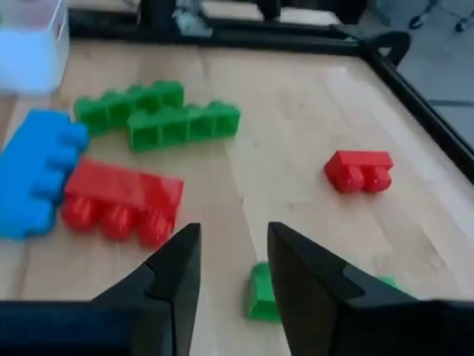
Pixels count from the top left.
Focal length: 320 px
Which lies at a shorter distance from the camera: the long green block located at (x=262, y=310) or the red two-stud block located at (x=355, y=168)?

the long green block

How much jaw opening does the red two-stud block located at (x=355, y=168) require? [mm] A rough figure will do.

43 mm

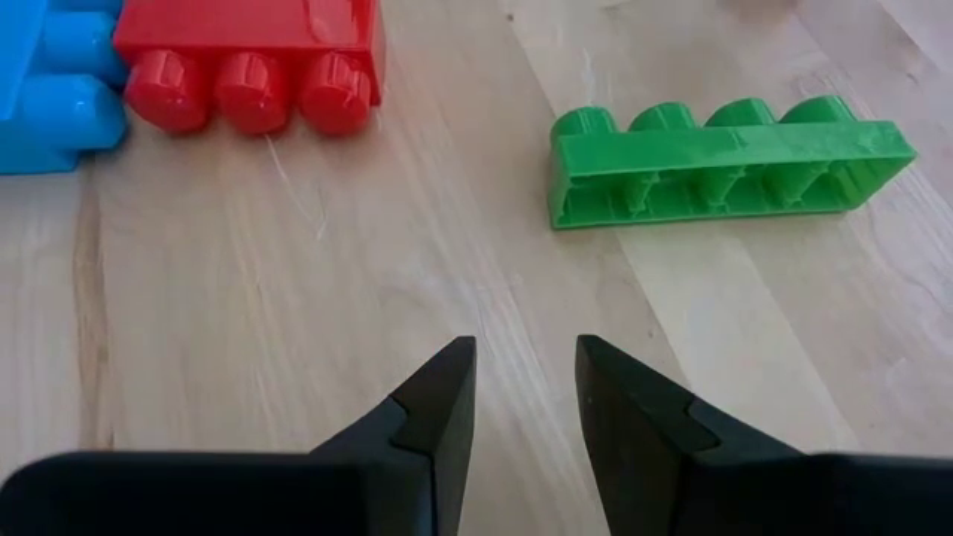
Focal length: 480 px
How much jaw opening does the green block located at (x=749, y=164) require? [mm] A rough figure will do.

43 mm

